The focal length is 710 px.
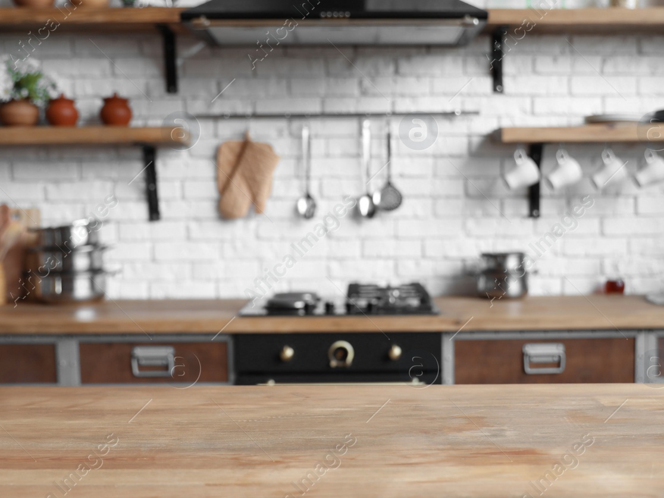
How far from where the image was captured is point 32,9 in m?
2.65

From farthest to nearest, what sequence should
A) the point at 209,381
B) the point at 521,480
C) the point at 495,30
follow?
the point at 495,30 > the point at 209,381 > the point at 521,480

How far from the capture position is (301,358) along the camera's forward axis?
2335 mm

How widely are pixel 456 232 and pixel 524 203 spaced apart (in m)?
0.31

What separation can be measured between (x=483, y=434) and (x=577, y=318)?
1.60 m

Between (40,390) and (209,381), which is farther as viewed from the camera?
(209,381)

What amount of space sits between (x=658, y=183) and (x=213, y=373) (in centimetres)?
199

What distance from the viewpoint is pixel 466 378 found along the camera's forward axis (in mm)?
2375

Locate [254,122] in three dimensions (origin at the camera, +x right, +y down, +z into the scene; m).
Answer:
(-0.33, -0.54, 3.00)

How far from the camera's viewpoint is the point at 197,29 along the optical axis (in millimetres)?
2502

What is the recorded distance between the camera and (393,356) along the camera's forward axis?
7.62 feet

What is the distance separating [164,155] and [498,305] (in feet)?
4.92

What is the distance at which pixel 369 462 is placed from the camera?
787 mm

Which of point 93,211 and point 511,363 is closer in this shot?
point 511,363

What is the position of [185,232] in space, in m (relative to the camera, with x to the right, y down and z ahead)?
(-0.63, -0.07, 3.03)

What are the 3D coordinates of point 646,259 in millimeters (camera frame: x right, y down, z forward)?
(1326, 45, 3065)

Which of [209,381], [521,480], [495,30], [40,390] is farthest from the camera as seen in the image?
[495,30]

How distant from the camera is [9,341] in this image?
2347 millimetres

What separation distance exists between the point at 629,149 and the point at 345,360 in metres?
1.60

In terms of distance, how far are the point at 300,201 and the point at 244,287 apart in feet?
1.44

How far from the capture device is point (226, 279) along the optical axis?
303cm

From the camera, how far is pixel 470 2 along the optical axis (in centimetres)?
301
